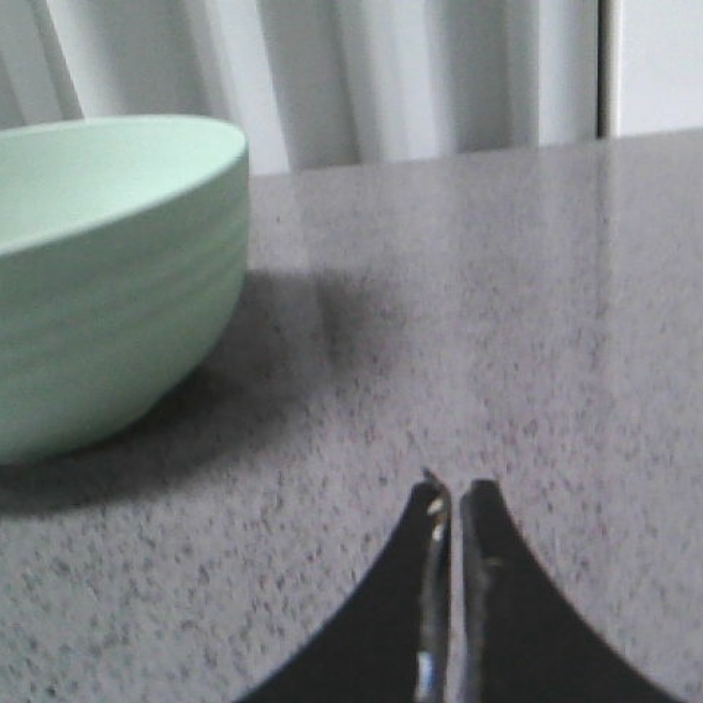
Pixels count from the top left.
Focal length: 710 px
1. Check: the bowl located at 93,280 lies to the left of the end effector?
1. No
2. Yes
2
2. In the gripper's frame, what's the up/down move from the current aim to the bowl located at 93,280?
up 1.1cm
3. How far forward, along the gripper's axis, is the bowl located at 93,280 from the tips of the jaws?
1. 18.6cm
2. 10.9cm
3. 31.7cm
2
